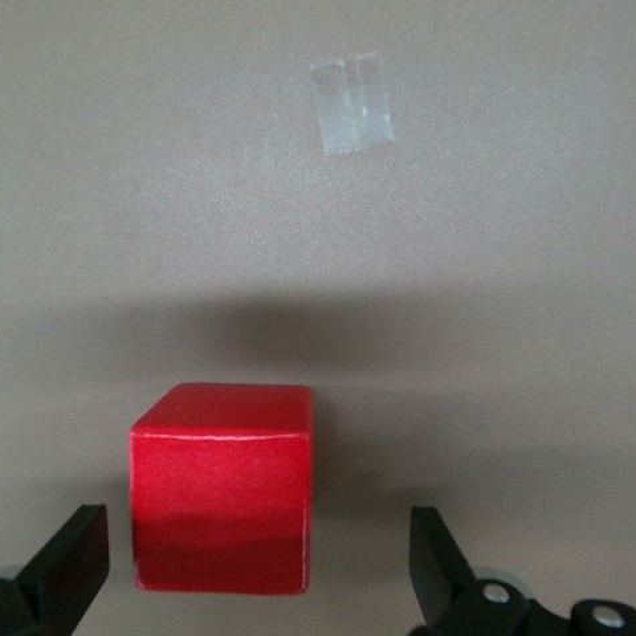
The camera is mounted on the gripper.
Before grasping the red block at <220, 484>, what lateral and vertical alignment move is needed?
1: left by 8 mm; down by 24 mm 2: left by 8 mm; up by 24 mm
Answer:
2
